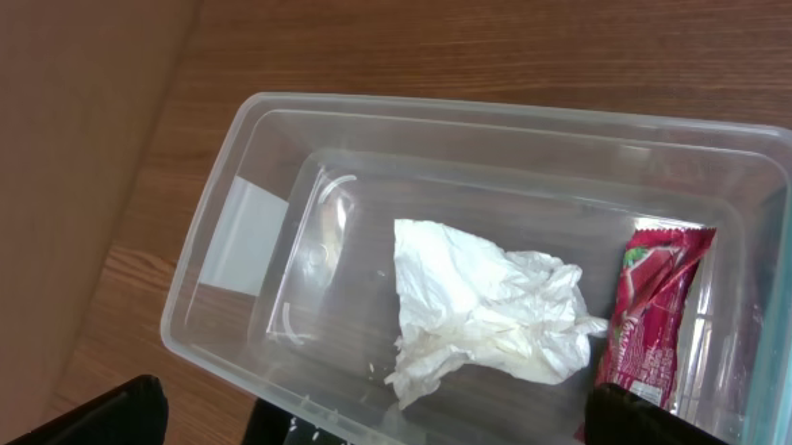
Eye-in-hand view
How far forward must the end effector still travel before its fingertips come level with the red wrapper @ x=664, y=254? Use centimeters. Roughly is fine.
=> ~15 centimeters
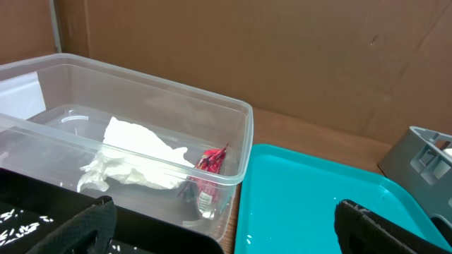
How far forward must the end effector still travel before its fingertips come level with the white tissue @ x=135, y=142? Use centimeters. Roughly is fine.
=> ~20 centimeters
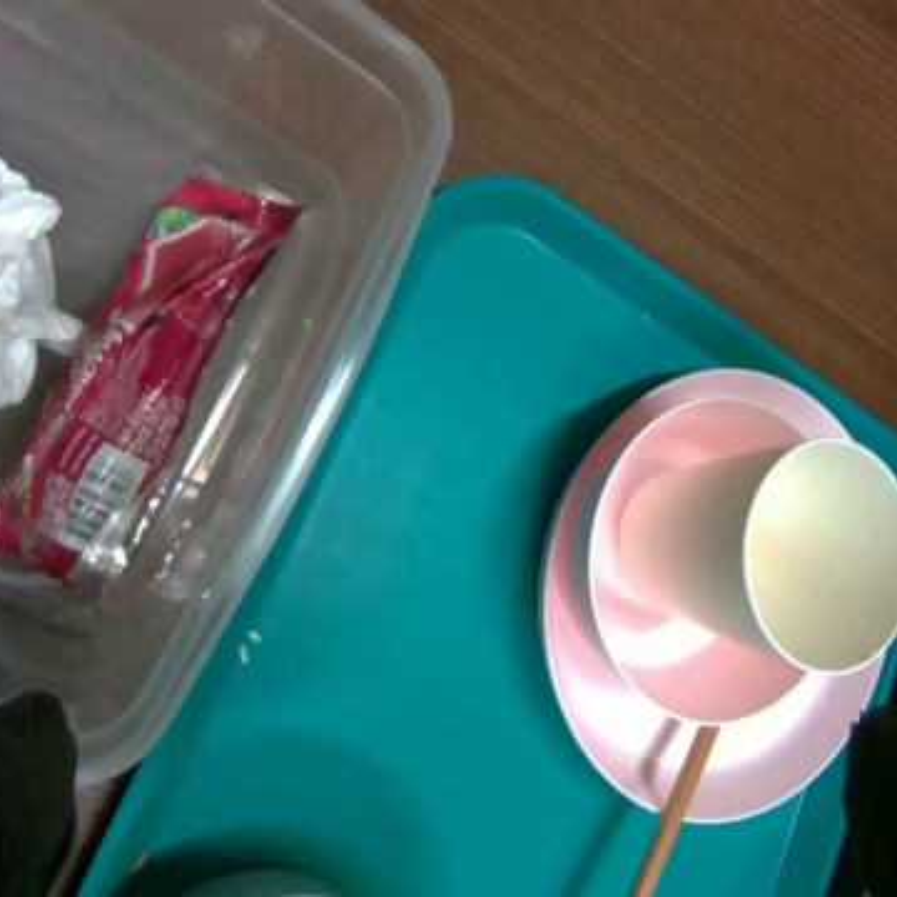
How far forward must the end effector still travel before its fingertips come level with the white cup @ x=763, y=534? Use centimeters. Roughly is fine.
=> ~15 centimeters
